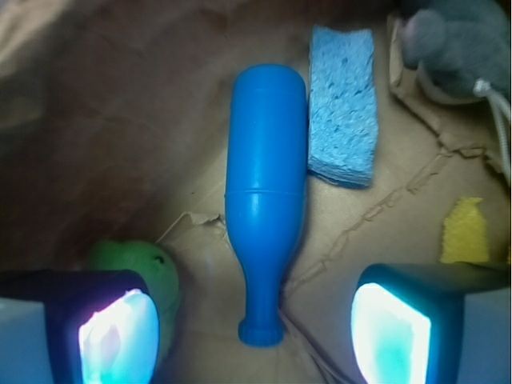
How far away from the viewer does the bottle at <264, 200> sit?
~10.0 cm

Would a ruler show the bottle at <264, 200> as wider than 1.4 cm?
yes

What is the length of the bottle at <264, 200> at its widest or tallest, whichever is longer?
~11.0 cm

